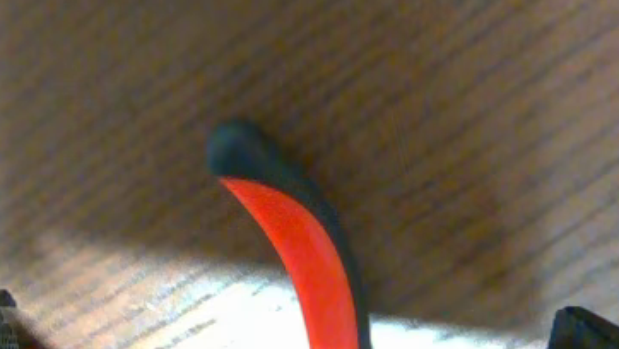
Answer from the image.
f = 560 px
Q1. how about the spot at x=219, y=151, is it farther than 6 cm from the camera
Write 1 for yes and 0 for no.
A1. 1

Q2. Along the viewing direction, how far away is the spot at x=105, y=257 in cm? Round it. Number only.
A2. 11

Q3. How far does the camera sit from the spot at x=70, y=319 in cm? Round it. Number only.
A3. 12

